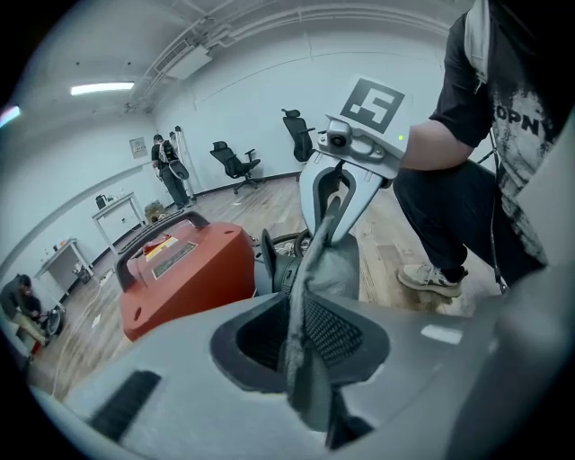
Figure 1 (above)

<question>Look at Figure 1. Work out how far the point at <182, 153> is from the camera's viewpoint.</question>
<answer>9.3 feet</answer>
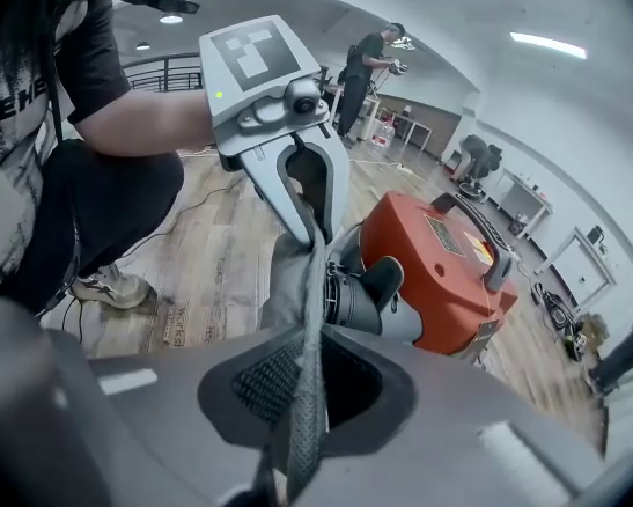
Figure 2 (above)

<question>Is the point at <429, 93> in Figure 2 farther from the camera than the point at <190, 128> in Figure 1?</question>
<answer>yes</answer>
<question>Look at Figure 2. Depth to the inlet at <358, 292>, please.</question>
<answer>0.5 feet</answer>
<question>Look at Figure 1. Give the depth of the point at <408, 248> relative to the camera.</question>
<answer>2.0 feet</answer>
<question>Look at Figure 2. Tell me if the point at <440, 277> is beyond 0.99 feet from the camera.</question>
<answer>no</answer>
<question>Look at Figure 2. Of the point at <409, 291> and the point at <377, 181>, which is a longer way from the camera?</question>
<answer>the point at <377, 181></answer>
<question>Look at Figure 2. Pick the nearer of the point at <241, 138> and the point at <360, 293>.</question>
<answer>the point at <241, 138></answer>
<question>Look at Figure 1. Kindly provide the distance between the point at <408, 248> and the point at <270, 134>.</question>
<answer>9.1 feet</answer>
